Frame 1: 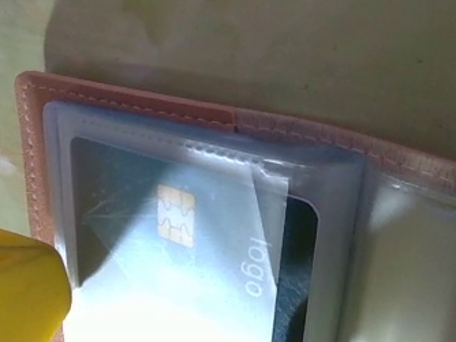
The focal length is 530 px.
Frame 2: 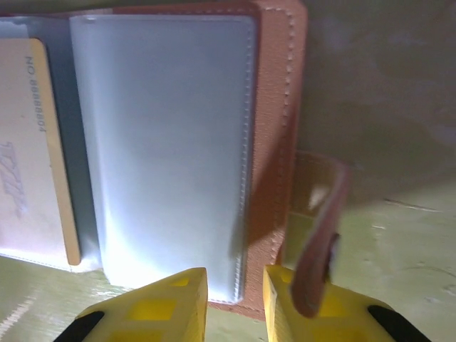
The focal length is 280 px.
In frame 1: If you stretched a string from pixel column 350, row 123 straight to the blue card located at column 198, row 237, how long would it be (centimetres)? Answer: About 3.3cm.
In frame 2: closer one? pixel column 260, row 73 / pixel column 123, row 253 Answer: Pixel column 260, row 73.
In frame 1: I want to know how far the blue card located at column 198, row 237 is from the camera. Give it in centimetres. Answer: About 9.6cm.
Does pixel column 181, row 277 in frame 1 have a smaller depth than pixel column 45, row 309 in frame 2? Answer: Yes.
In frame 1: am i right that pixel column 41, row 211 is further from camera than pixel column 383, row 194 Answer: Yes.
